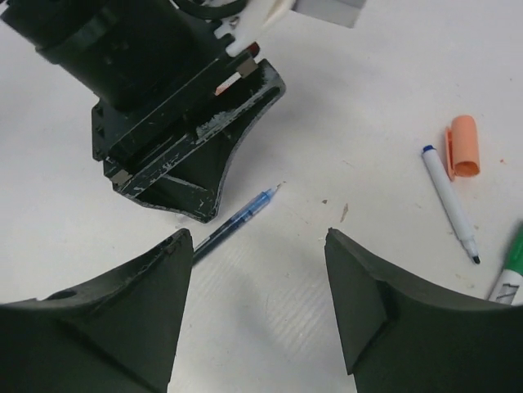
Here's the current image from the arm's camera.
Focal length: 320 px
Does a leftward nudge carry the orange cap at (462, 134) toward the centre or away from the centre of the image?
toward the centre
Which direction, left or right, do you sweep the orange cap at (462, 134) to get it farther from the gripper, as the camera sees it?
right
